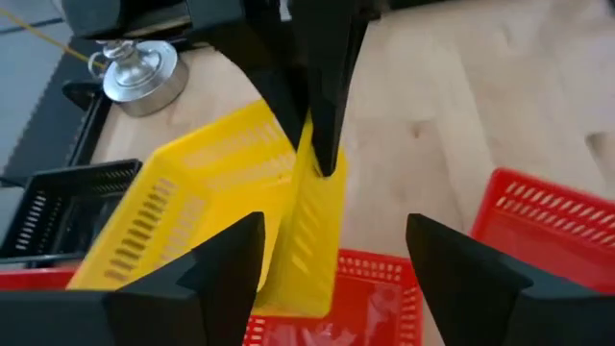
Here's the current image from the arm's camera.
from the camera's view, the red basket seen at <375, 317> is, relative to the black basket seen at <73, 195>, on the right.
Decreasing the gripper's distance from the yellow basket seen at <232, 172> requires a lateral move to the left.
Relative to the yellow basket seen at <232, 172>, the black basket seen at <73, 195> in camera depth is farther.
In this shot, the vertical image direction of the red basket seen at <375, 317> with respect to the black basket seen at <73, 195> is down.
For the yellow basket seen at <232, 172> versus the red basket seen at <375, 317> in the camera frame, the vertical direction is up.
